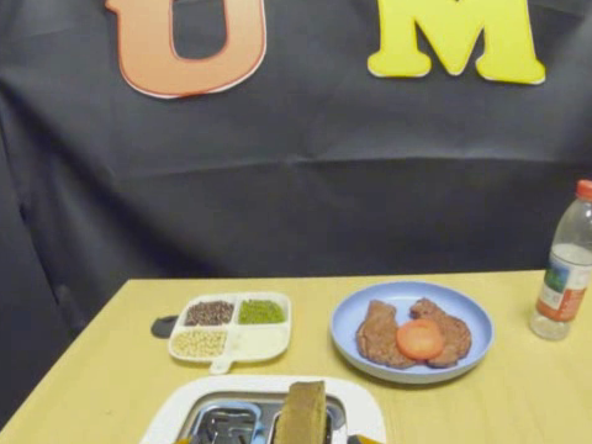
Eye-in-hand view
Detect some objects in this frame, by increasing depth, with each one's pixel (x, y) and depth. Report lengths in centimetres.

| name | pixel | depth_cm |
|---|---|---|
| brown meat patty | [458, 341] | 45.5 |
| tomato slice | [422, 339] | 45.5 |
| brown meat patty | [376, 337] | 48.2 |
| white divided tray | [236, 342] | 50.6 |
| blue plate | [349, 313] | 54.0 |

